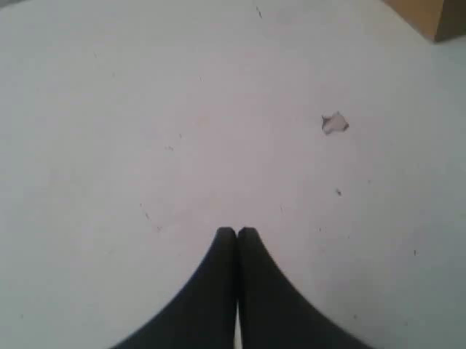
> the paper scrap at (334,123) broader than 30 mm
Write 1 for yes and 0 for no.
0
